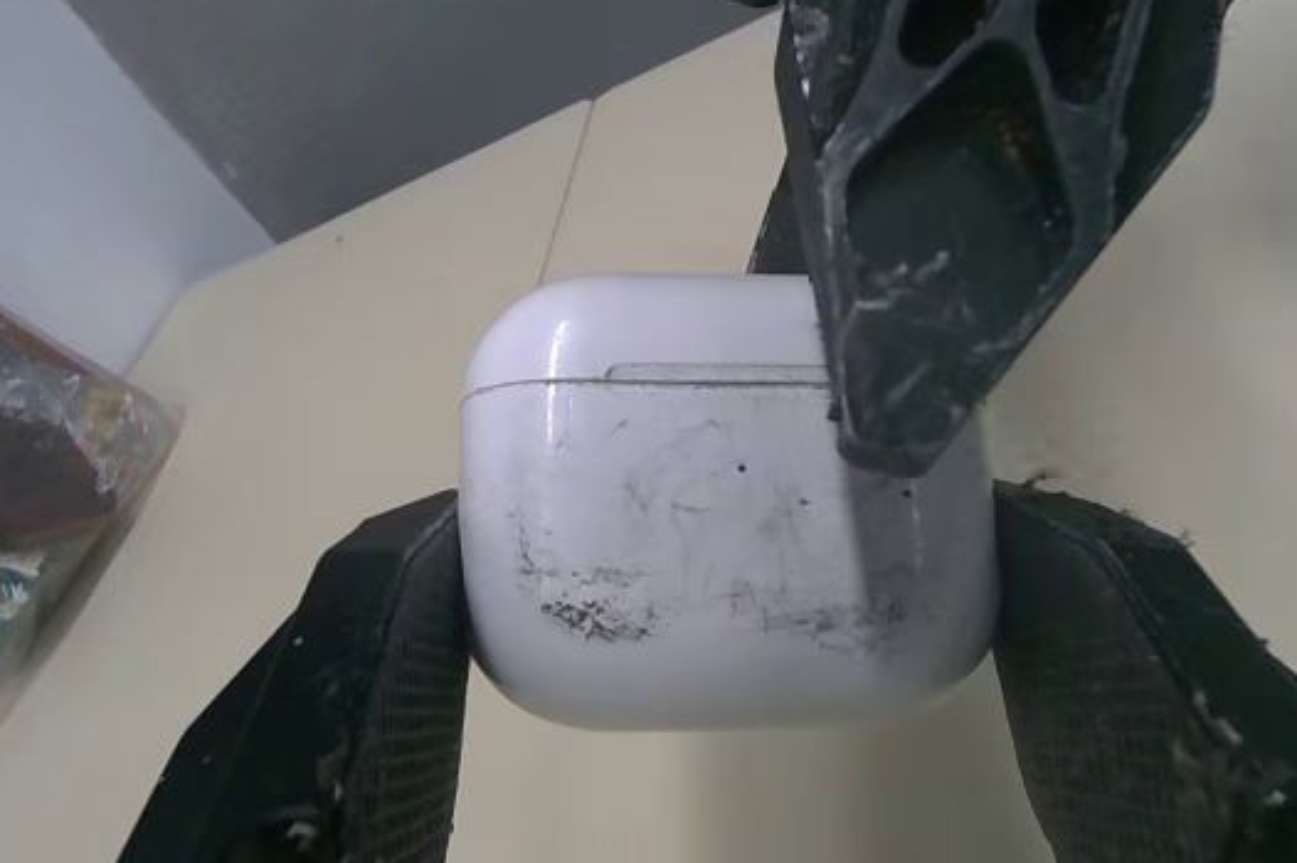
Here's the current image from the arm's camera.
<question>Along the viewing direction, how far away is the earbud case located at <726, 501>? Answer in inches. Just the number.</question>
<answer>3.3</answer>
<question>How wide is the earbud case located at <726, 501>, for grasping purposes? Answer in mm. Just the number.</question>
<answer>48</answer>
